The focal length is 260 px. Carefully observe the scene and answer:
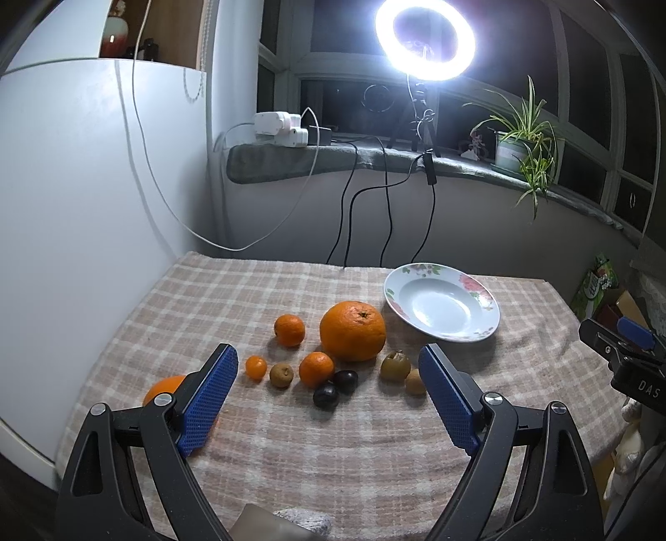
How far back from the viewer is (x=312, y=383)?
23.8 centimetres

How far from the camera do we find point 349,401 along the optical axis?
9.30 inches

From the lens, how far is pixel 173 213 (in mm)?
410

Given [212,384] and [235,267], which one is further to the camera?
[235,267]

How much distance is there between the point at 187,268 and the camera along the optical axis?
1.386ft

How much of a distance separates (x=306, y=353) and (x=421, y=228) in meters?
0.411

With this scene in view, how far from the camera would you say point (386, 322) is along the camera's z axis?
0.339 meters

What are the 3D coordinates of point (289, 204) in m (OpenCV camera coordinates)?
(-0.086, -0.162, 0.554)

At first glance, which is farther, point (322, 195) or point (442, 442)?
point (322, 195)

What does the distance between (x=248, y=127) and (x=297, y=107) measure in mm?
607

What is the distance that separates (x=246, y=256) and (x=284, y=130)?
0.328 m

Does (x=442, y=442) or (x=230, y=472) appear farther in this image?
(x=442, y=442)

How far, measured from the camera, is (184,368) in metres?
0.250

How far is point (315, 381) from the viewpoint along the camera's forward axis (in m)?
0.237

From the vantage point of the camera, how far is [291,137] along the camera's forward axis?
46.4 centimetres

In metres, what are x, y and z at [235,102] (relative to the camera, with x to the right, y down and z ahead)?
(-0.252, -0.474, 0.545)

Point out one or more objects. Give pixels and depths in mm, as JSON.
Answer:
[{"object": "kumquat", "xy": [255, 367], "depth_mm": 247}, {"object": "checked cloth", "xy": [333, 437], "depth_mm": 201}]

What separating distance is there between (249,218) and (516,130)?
2.331 ft
